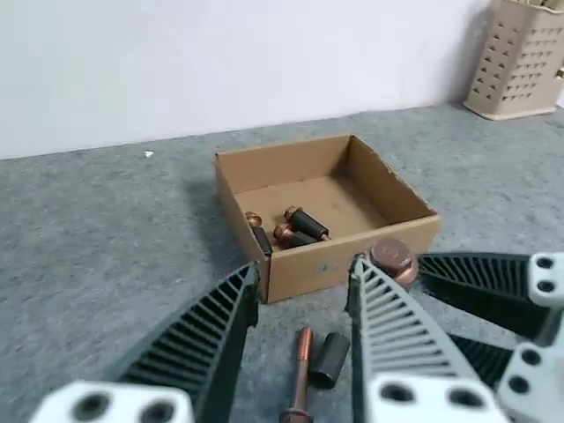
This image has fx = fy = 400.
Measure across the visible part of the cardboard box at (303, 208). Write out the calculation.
True size: about 16.3 cm
Opposite edges: (234, 234), (396, 175)
Apparent size = sqrt((396 - 234)^2 + (234 - 175)^2) = 172 px
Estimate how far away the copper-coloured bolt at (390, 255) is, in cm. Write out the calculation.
True size: about 1.9 cm
Opposite edges: (375, 243), (417, 276)
Apparent size = sqrt((417 - 375)^2 + (276 - 243)^2) = 53 px
Distance from the camera = focal length * true size / apparent size = 400 * 1.9 / 53 = 14.3 cm
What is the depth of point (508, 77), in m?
0.579
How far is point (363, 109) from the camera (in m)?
0.595
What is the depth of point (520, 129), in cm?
60.7
